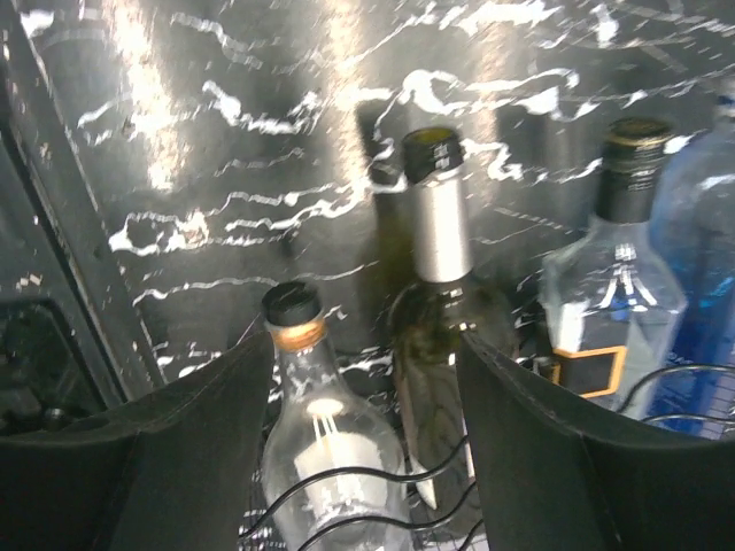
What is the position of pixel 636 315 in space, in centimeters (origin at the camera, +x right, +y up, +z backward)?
(14.6, -1.9, -24.3)

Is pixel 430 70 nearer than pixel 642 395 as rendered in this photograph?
Yes

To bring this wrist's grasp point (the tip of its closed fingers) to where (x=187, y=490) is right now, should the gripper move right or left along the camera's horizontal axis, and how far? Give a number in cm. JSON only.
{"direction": "left", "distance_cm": 3.1}

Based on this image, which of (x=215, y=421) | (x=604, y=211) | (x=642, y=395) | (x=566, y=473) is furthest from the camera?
(x=642, y=395)

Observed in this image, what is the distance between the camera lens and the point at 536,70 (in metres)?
0.25

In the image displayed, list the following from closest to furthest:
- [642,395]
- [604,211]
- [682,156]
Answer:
[604,211], [682,156], [642,395]

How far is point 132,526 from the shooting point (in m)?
0.06

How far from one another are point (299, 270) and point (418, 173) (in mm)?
113

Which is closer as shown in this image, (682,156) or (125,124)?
(125,124)

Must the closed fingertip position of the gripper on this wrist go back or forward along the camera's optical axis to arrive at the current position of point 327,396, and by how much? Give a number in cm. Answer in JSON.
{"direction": "forward", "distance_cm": 11.0}

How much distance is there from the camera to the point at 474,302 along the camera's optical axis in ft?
0.78

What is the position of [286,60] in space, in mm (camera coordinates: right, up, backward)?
(-41, 109, -222)

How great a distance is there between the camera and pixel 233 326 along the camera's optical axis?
11.34 inches

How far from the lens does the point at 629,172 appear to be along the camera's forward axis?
214 mm

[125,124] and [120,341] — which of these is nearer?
[125,124]

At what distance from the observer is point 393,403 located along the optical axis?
0.35 m

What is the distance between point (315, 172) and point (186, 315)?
11.9 centimetres

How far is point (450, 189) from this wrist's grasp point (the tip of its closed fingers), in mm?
87

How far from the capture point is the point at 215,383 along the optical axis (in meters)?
0.10

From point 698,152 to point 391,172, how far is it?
16.9 cm

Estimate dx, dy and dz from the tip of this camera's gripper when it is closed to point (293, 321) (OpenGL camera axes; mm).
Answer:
(-34, 0, -67)

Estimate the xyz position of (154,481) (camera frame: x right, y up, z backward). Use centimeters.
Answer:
(-3.2, -3.0, -6.7)

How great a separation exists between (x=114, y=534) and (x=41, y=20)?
22.7cm

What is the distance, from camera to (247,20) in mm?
211

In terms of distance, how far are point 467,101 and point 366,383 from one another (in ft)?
0.67

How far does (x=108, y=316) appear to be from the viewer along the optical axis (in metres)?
0.28

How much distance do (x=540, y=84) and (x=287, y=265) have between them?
0.593 ft
